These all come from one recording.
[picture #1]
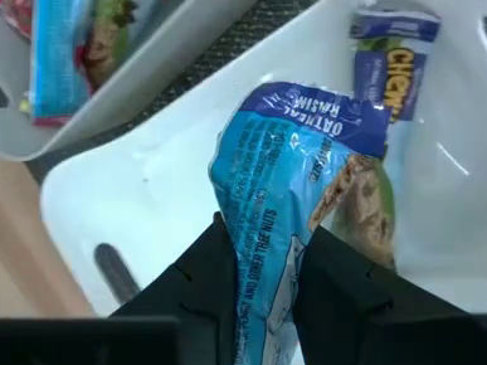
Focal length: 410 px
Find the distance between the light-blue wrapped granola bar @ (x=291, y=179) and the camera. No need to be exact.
Somewhere near 8 cm.

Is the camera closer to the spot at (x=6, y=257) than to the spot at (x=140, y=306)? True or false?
False.

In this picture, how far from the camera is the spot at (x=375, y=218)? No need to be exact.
It's about 19 cm away.

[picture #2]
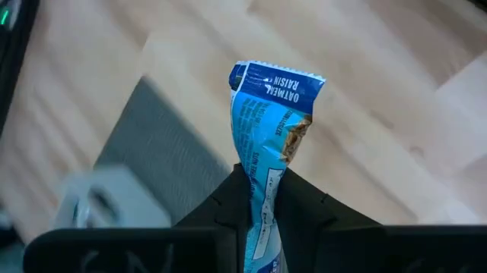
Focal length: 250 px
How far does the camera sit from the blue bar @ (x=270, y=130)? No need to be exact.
That's 9 cm.

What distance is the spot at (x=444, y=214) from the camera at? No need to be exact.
Depth: 19 cm.

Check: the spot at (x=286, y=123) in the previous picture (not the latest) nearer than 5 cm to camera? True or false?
False.

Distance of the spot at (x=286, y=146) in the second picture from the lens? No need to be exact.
Around 9 cm.

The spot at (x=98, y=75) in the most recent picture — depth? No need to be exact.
About 33 cm.

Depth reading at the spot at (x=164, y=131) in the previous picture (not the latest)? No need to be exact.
22 cm or so.

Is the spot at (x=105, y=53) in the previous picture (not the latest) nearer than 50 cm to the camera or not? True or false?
True.

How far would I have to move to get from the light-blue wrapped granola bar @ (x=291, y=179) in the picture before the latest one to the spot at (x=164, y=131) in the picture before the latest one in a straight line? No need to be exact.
Just about 15 cm.

